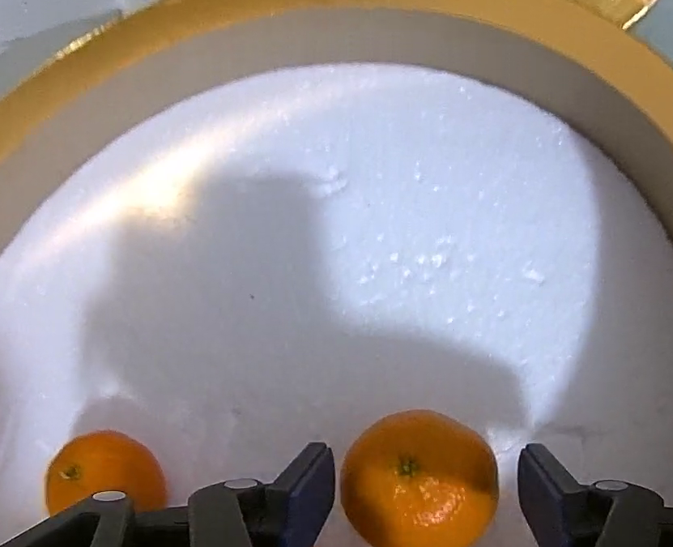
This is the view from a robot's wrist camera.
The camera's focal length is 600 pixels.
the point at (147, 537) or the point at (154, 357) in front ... point at (147, 537)
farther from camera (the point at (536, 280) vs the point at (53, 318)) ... point at (53, 318)
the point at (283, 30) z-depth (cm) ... 31
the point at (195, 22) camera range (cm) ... 30
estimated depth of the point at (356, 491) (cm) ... 16
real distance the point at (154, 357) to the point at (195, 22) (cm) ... 18
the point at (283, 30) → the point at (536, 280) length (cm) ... 19
